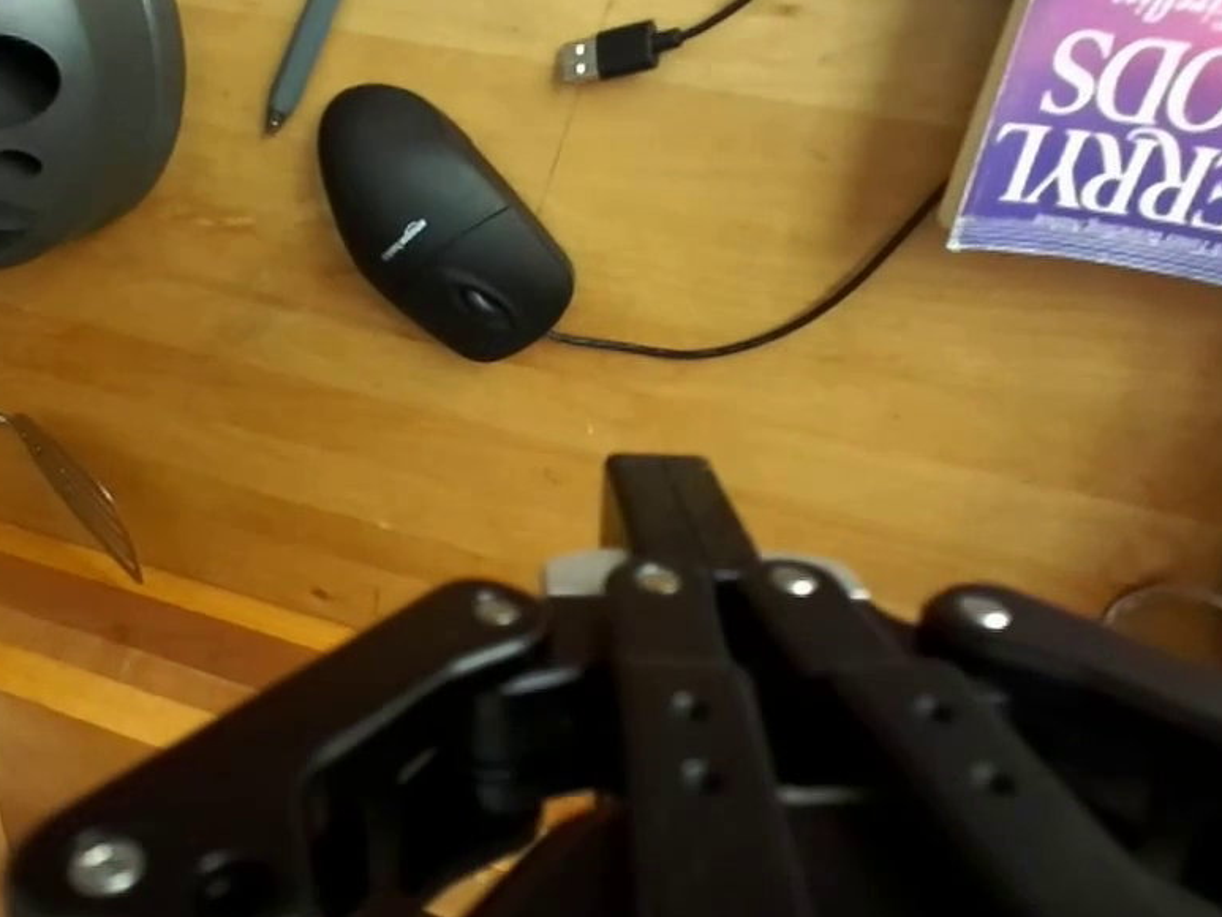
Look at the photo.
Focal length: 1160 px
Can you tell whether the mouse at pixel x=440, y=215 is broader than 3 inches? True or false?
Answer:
false
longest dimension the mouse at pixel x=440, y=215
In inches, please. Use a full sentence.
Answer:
Measured end to end, the mouse at pixel x=440, y=215 is approximately 4.2 inches.
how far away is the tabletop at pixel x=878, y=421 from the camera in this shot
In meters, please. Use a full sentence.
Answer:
Along the camera's viewing axis, the tabletop at pixel x=878, y=421 is 0.392 meters out.
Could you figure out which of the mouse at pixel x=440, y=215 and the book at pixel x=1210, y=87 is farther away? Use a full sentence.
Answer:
Depth comparison of the mouse at pixel x=440, y=215 and the book at pixel x=1210, y=87: the farther is the mouse.
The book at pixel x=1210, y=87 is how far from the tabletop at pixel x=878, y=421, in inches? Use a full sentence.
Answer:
A straight line from the tabletop at pixel x=878, y=421 to the book at pixel x=1210, y=87 would be 5.8 inches long.
